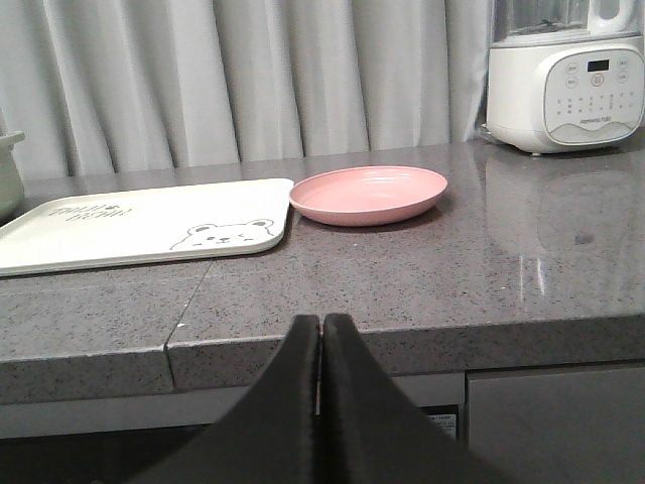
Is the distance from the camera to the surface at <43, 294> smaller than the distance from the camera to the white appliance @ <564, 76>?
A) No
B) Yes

B) Yes

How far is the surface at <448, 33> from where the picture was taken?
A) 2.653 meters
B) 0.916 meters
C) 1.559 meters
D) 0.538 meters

B) 0.916 meters

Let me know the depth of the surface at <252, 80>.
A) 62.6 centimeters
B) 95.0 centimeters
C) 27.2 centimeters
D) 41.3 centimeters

B) 95.0 centimeters

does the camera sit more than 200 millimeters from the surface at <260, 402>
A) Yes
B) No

B) No

